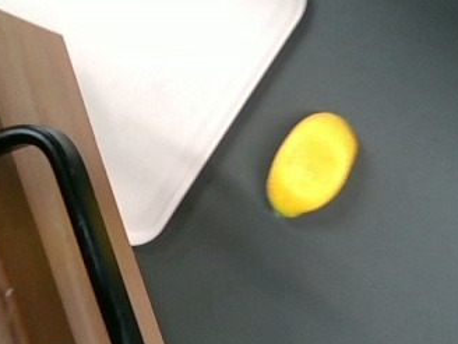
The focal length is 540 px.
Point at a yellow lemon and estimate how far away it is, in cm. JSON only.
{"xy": [313, 165], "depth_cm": 40.5}
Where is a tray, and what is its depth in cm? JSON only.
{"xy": [124, 13], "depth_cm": 45.1}
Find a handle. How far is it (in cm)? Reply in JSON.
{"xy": [104, 304], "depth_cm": 16.6}
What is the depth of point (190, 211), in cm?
46.2
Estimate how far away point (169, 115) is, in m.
0.454
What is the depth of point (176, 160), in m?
0.456
